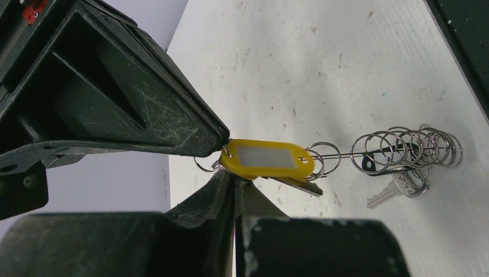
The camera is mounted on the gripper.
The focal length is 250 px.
If the silver key @ (401, 187) were stacked directly on top of the yellow tag @ (252, 158), which way would the silver key @ (401, 187) have to shift sideways in the image: right or left?
Answer:
left
Imagine a barrier running down the left edge of the frame. Which would be nearer to it sideways, the silver key @ (401, 187) or the yellow tag @ (252, 158)?
Answer:
the yellow tag
If the yellow tag @ (252, 158) is ranked as more distant from the camera than the silver key @ (401, 187), is that ranking correct or wrong?
Answer:
wrong
